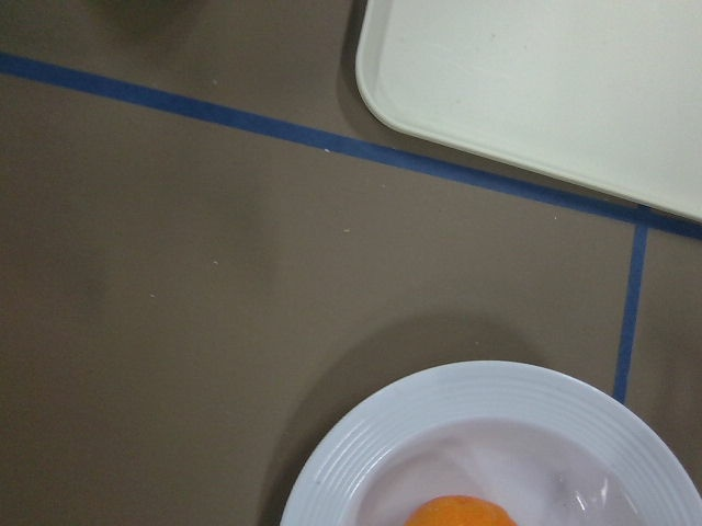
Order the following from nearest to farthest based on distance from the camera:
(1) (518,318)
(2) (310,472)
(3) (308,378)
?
(2) (310,472)
(3) (308,378)
(1) (518,318)

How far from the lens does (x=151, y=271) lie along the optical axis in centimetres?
26.6

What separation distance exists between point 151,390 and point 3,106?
161 millimetres

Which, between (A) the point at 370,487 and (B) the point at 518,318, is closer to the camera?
(A) the point at 370,487

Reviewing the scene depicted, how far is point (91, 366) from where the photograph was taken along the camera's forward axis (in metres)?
0.259

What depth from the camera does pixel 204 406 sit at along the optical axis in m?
0.271

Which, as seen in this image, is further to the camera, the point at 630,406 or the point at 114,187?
the point at 630,406

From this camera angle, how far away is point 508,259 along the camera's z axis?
31.0cm

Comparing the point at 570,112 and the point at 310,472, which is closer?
the point at 310,472

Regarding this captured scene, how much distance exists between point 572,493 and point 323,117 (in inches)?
10.51

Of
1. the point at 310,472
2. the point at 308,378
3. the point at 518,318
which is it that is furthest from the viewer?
the point at 518,318

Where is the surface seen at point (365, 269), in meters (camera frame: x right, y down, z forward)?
(0.008, 0.002, 0.291)

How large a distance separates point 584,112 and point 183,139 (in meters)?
0.241

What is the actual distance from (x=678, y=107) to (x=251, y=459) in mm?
346

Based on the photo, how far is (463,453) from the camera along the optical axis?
274mm

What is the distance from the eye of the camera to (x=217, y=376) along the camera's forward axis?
0.272m

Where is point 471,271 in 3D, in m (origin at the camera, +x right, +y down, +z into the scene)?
(0.072, 0.004, 0.304)

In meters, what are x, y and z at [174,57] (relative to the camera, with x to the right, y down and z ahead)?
(-0.093, -0.110, 0.270)

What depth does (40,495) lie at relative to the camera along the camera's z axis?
25.3 cm

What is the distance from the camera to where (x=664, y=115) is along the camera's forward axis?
332mm

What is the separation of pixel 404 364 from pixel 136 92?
207mm

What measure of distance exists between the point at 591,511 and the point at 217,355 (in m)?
0.241

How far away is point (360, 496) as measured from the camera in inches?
10.24
